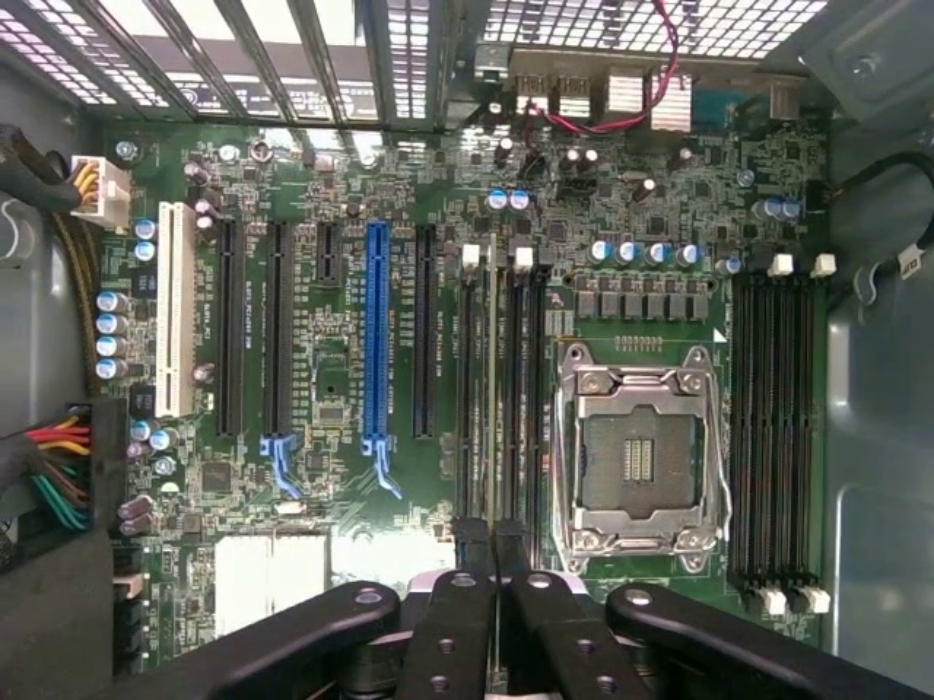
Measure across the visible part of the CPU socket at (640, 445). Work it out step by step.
Real size ≈ 8.3 cm
Edges: (640, 366), (640, 553)
Apparent size = 553 - 366 = 187 px
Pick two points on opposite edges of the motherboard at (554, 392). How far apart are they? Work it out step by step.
Real size ≈ 30.6 cm
Edges: (126, 396), (821, 390)
Apparent size = √((821 - 126)² + (396 - 390)²) = 695 px
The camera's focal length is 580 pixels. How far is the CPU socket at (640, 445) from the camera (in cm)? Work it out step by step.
Distance = focal length · real size / apparent size = 580 · 8.3 / 187 = 25.7 cm
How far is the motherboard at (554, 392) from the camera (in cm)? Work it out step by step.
Distance = focal length · real size / apparent size = 580 · 30.6 / 695 = 25.5 cm
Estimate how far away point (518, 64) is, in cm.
22.9
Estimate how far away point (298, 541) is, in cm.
24.1
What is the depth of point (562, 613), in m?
0.095
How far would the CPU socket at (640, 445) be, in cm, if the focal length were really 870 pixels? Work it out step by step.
Distance = focal length · real size / apparent size = 870 · 8.3 / 187 = 38.6 cm
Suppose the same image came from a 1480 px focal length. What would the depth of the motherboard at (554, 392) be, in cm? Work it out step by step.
Distance = focal length · real size / apparent size = 1480 · 30.6 / 695 = 65.2 cm
